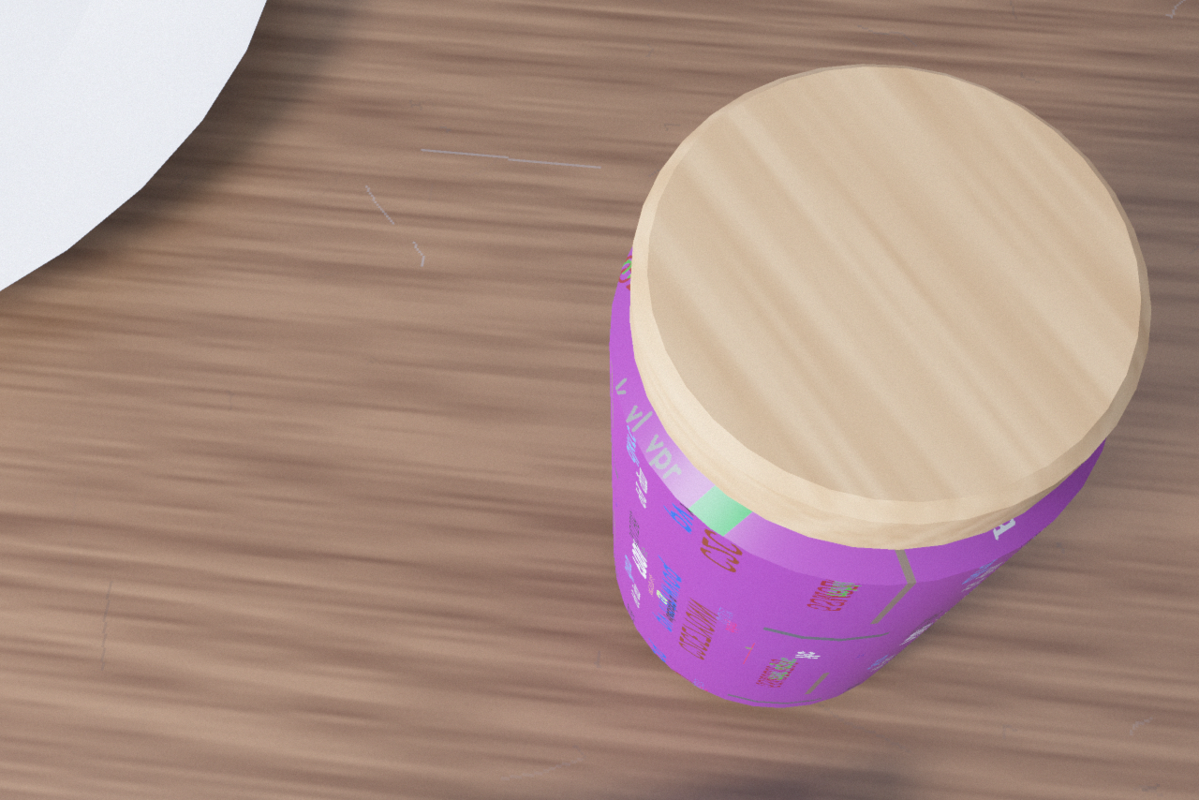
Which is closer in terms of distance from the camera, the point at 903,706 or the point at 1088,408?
the point at 1088,408

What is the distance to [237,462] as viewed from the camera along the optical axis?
284 millimetres

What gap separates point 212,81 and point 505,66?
7.6 centimetres

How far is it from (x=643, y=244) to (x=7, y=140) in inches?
9.05

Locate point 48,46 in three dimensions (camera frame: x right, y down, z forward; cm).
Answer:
(-14.8, -9.5, 32.5)

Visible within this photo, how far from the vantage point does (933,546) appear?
151 millimetres

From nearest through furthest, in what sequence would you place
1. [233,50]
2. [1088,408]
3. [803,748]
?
1. [1088,408]
2. [803,748]
3. [233,50]

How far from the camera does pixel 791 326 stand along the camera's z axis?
145 millimetres

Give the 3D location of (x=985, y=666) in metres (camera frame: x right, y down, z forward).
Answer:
(0.084, 0.058, 0.263)

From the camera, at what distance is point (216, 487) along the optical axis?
282mm

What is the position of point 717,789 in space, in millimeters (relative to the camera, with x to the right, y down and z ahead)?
(25, 82, 255)

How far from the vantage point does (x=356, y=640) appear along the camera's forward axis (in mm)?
268

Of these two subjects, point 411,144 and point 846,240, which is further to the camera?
point 411,144

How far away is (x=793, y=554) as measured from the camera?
0.153m

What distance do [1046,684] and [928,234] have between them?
15.0 cm

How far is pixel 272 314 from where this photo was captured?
0.298 metres

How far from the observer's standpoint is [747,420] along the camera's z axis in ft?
0.460

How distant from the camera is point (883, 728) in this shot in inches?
10.19

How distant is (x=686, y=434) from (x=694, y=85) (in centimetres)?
19.7

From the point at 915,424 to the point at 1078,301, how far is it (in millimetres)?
26

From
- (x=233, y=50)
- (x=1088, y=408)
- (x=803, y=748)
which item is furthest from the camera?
(x=233, y=50)

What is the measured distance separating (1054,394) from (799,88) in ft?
0.167
